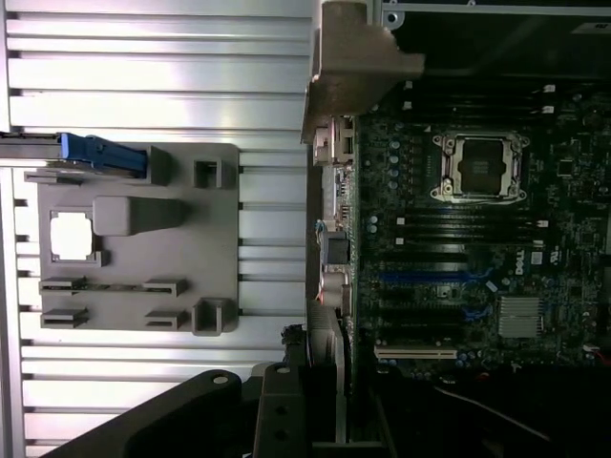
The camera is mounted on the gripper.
Along the camera's viewing axis, the motherboard at (477, 239) is 39.5cm out.
Measured from the camera, the gpu at (102, 156) is 28.6cm away.
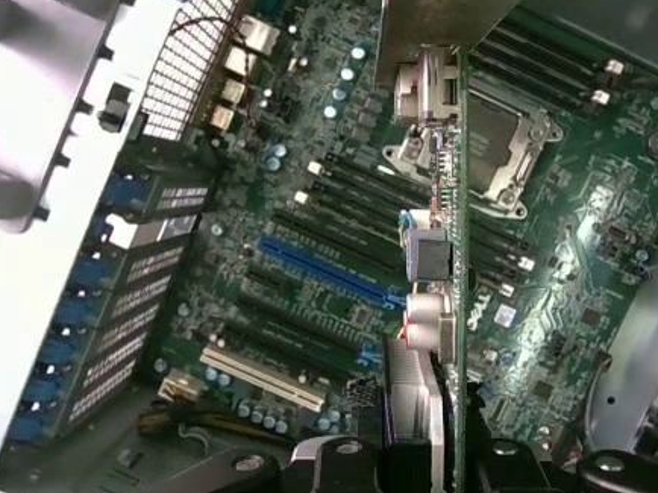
Along the camera's viewing axis, the motherboard at (611, 240) is 37.9cm out.
Measured from the camera, pixel (587, 65) is 36.6cm away.
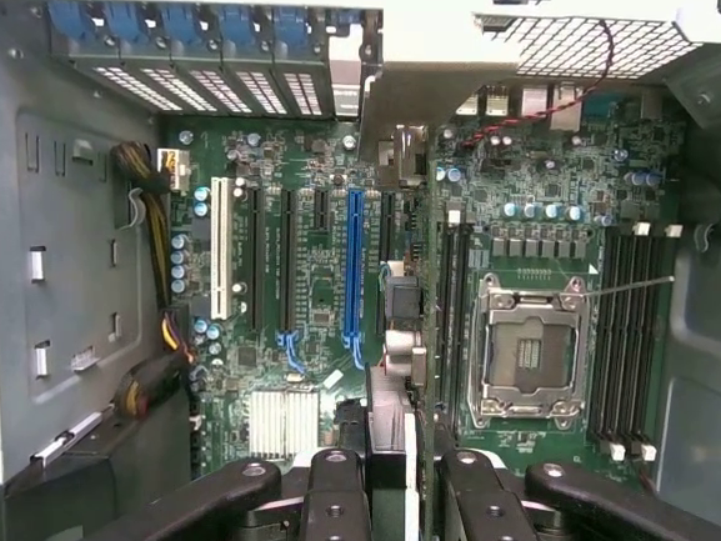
Along the camera's viewing axis, the gpu at (389, 441) is 11.9cm out.
Measured from the camera, the motherboard at (326, 295) is 31.1cm away.
